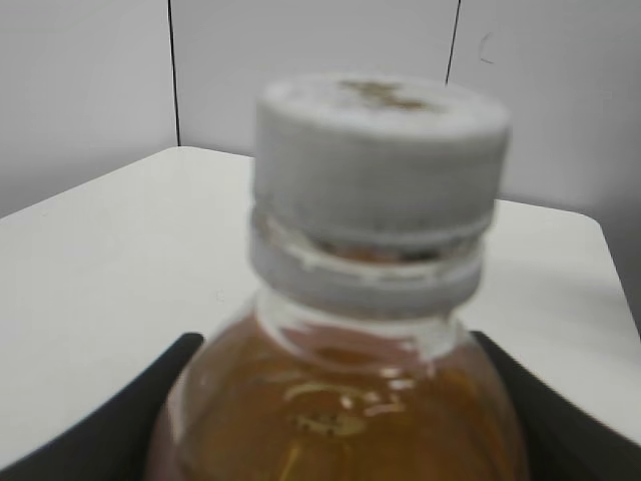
> quick q: the spot at 594,384 under 70 centimetres from the cam?
(A) No (B) Yes
(B)
> How far is the spot at 195,31 from where the picture was taken?
(A) 63.5 centimetres (B) 32.5 centimetres
(A)
> Please report the distance between the lens and the spot at 120,140.
(A) 136.5 centimetres (B) 62.3 centimetres
(B)
> how far away is the spot at 37,145 from the camera in this shot
(A) 20.0 centimetres (B) 53.0 centimetres (C) 32.5 centimetres
(B)
> I'd like the distance from the camera to the spot at 601,298.
(A) 38.6 centimetres (B) 70.1 centimetres
(A)
> Given the spot at 52,345 and the spot at 19,88, return the one farther from the camera.
(A) the spot at 52,345 (B) the spot at 19,88
(B)
